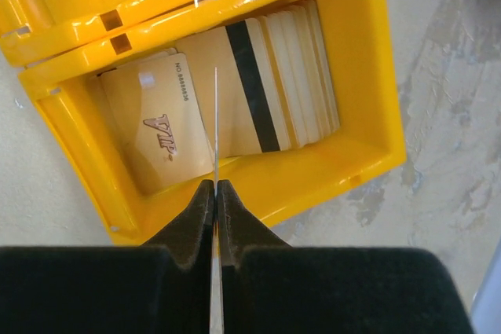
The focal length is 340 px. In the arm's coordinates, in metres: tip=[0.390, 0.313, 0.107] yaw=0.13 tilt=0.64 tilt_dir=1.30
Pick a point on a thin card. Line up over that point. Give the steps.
Thin card: at (214, 114)
Going straight down, the gripper lands at: (184, 140)
Error right in the image ≈ 0.019 m
Error up in the image ≈ 0.016 m
Image right, in the arm's axes = (cos(yaw), sin(yaw)) = (cos(0.13), sin(0.13)) = (0.992, 0.130)
Image up, in the arm's axes = (-sin(yaw), cos(yaw)) = (-0.130, 0.992)
Move = error right * image right + error up * image up = 0.019 * (0.992, 0.130) + 0.016 * (-0.130, 0.992) = (0.017, 0.018) m
Target = tip + move = (0.390, 0.313) + (0.017, 0.018) = (0.407, 0.331) m
Length of the move = sqrt(0.017^2 + 0.018^2) = 0.025 m
Lined up before moving (within 0.02 m)? 0.025 >= 0.02, so no
